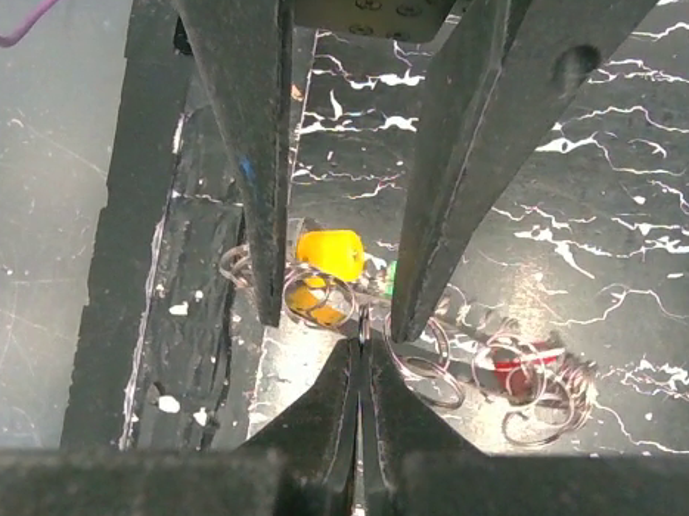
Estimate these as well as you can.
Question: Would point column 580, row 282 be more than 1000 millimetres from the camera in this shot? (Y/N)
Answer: N

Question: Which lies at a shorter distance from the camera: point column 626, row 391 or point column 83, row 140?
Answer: Point column 626, row 391

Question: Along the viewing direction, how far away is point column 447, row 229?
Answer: Approx. 122 millimetres

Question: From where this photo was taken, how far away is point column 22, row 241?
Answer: Approx. 492 millimetres

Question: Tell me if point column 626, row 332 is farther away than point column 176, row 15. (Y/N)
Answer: N

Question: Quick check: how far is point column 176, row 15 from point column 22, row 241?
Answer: Approx. 226 millimetres

